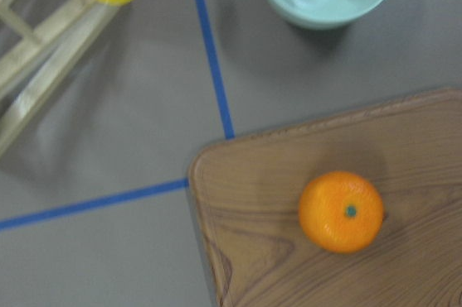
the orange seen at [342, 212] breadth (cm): 7.2
